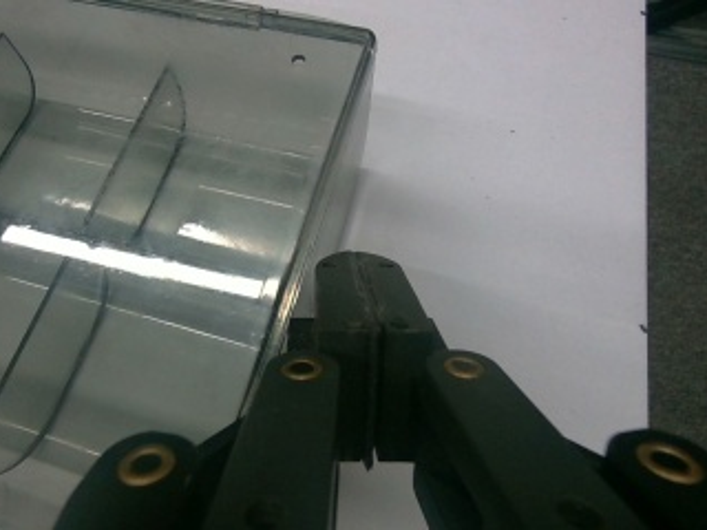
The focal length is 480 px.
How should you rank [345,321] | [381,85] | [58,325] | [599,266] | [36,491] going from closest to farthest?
1. [345,321]
2. [36,491]
3. [58,325]
4. [599,266]
5. [381,85]

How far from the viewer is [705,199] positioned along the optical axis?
0.832m

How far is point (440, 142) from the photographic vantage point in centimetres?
16.7

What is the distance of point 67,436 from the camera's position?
113 mm

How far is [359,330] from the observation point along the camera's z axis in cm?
7.5

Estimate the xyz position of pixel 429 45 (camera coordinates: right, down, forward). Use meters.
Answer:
(0.028, -0.083, 0.184)

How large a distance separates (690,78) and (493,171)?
1.007m

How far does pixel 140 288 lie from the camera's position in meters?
0.135

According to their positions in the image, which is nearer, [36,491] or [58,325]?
[36,491]

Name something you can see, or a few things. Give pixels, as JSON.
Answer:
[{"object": "clear box", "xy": [96, 232]}]

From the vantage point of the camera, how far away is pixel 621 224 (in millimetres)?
156

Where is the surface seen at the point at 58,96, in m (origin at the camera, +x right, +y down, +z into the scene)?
(-0.111, -0.064, 0.170)

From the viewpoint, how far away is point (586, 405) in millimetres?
135

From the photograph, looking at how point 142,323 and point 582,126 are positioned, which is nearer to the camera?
point 142,323

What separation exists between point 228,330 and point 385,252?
0.175 ft

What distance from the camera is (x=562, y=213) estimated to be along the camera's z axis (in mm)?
157

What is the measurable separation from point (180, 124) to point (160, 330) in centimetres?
7.7

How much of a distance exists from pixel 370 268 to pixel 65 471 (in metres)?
0.088
